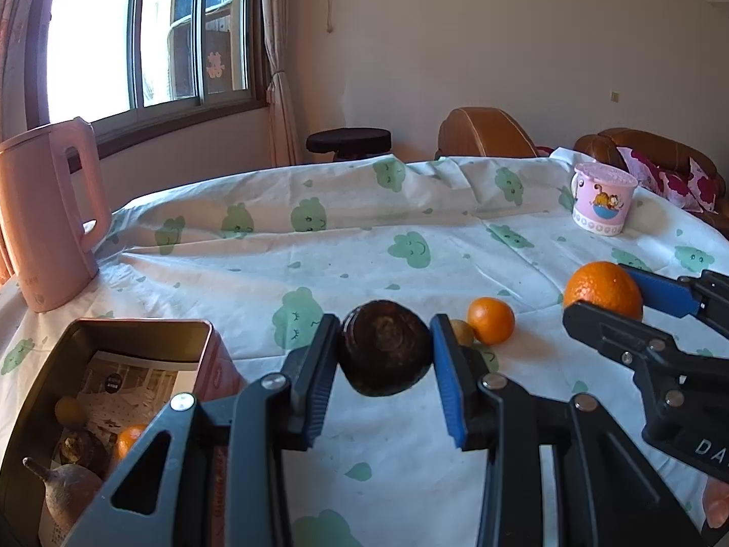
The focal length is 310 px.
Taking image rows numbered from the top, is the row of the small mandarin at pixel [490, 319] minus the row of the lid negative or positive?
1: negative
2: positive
2
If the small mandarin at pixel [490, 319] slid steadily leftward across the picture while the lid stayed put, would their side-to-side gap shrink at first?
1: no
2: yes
1
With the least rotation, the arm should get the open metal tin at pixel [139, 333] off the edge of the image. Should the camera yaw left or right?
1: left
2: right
2
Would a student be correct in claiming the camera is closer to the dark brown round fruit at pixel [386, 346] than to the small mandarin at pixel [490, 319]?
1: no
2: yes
2
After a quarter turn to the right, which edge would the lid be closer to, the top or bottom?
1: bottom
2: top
1
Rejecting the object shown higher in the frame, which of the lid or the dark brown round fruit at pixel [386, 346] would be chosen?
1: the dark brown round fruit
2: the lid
1
